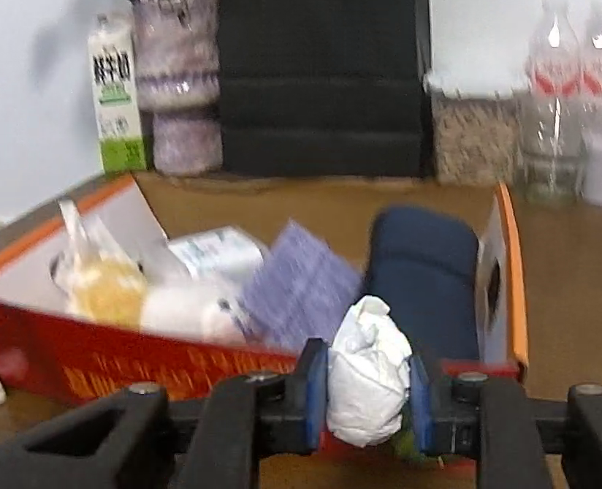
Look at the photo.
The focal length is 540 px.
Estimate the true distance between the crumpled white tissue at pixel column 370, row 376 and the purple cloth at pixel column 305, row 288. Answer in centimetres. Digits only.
17.7
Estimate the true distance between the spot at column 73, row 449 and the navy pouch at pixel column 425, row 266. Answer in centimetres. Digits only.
26.1
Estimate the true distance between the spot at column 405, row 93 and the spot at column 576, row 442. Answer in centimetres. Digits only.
54.8
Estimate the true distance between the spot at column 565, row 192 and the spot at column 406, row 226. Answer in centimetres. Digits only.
29.7
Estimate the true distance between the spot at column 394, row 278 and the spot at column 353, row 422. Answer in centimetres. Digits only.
19.1
